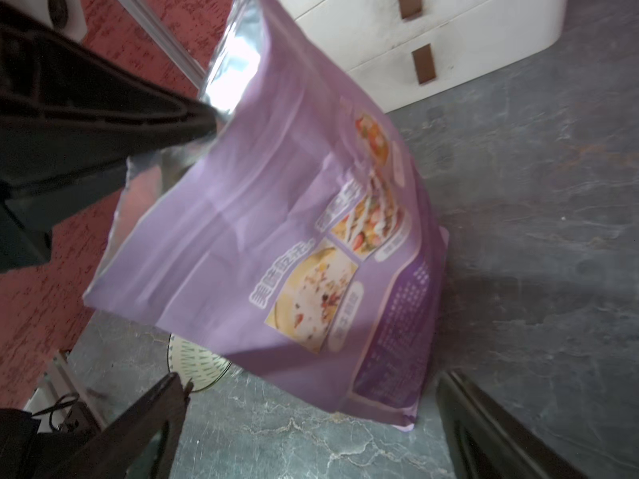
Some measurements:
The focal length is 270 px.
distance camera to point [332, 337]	122 millimetres
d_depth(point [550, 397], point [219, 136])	110 millimetres
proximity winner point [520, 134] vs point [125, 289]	point [125, 289]
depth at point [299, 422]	255 millimetres
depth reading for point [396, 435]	215 millimetres
